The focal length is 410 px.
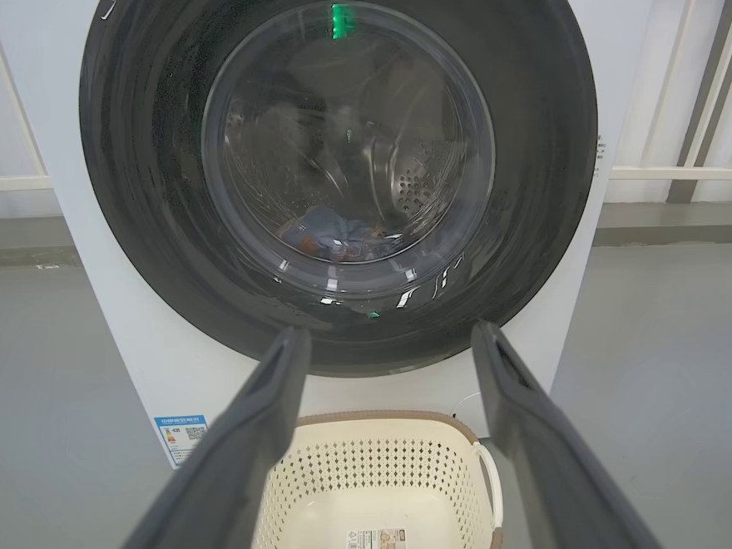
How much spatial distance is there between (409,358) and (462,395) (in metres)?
0.152

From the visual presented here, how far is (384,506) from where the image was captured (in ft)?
1.825

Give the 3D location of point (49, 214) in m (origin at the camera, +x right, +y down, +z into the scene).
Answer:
(-0.912, -0.174, 1.217)

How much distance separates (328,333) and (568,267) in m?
0.296

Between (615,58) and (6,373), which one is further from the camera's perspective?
(6,373)

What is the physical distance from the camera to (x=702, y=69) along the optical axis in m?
1.154

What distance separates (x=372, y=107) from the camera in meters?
0.400

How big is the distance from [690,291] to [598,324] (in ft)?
1.166

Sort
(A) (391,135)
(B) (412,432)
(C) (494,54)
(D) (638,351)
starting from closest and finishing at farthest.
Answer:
(C) (494,54), (A) (391,135), (B) (412,432), (D) (638,351)

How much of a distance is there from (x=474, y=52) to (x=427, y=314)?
0.265 meters

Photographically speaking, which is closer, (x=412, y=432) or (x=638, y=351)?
(x=412, y=432)

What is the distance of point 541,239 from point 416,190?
0.142 m

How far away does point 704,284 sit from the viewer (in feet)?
3.390

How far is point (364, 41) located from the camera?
360mm

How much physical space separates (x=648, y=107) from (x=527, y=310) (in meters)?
1.154

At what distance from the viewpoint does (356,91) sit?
39.1cm

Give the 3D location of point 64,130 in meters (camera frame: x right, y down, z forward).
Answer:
(-0.266, -0.128, 0.369)

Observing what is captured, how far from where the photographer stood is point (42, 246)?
109.9 centimetres

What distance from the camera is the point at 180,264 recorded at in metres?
0.413

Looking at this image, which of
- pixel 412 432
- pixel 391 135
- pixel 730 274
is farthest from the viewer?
pixel 730 274

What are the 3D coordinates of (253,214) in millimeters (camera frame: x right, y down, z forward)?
(-121, -64, 446)

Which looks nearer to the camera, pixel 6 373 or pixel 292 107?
pixel 292 107

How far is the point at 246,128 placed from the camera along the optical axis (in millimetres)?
401
